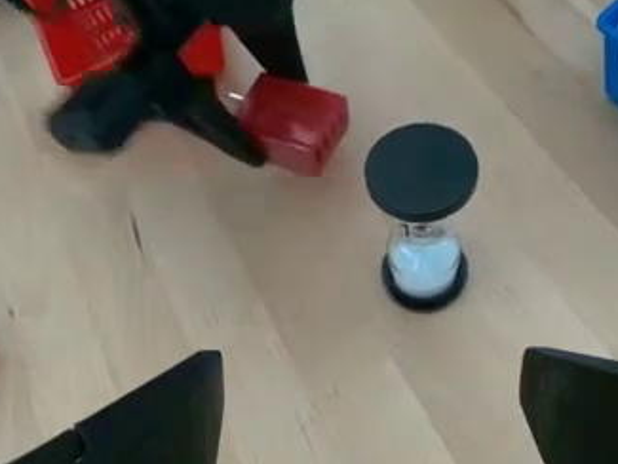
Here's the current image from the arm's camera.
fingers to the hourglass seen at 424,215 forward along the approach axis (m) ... 0.142
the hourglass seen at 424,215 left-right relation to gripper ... right
